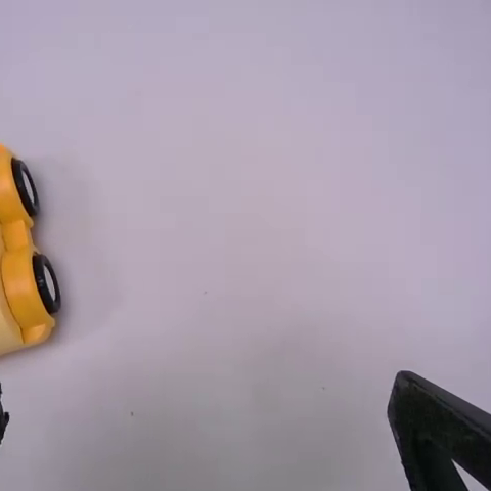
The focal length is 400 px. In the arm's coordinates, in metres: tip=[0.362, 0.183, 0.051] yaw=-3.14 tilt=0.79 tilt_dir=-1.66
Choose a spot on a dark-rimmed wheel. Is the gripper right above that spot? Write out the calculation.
Dark-rimmed wheel: pixel (43, 270)
Where the gripper would land: (180, 393)
Gap right in the picture ≈ -0.057 m
Gap up in the picture ≈ 0.048 m
Picture right, in the arm's axes = (cos(yaw), sin(yaw)) = (cos(-3.14), sin(-3.14)) = (-1.000, -0.002)
Picture up, in the arm's axes = (-sin(yaw), cos(yaw)) = (0.002, -1.000)
Move = gap right × picture right + gap up × picture up = -0.057 × (-1.000, -0.002) + 0.048 × (0.002, -1.000) = (0.057, -0.048) m
Goal = tip + move = (0.362, 0.183) + (0.057, -0.048) = (0.419, 0.135) m
Length of the move = √(0.057² + (-0.048)²) = 0.075 m
Lined up (within 0.02 m)? 0.075 ≥ 0.02, so no
